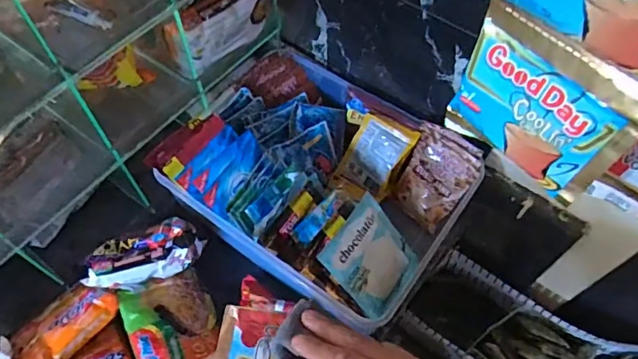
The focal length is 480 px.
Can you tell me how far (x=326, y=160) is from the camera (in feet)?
2.067

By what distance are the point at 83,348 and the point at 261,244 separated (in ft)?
0.679

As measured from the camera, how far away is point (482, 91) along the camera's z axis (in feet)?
0.840

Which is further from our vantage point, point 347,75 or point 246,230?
point 347,75

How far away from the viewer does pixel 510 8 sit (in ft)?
0.717

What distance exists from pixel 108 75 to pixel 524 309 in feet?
2.048

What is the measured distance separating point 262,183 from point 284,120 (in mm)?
118

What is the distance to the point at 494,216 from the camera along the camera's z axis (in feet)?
2.028

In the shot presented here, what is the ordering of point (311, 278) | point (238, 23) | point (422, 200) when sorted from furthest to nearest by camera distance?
1. point (422, 200)
2. point (238, 23)
3. point (311, 278)

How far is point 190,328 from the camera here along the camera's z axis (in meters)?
0.512

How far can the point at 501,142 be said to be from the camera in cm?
26.3

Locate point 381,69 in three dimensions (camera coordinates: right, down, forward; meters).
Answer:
(0.079, -0.139, 0.609)

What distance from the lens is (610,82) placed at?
20.4cm

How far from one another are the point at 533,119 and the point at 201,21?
0.394m

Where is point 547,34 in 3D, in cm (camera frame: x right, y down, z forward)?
(10.1, -6.4, 21.3)

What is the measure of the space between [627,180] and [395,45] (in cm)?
34.4

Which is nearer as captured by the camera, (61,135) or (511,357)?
(61,135)

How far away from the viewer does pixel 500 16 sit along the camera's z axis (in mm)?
226

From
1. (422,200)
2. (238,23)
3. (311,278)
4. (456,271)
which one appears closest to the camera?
(311,278)

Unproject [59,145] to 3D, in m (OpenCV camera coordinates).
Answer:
(-0.313, -0.041, 0.579)

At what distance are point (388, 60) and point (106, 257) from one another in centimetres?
39.4

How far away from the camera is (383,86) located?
0.620 metres

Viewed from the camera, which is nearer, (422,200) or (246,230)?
(246,230)
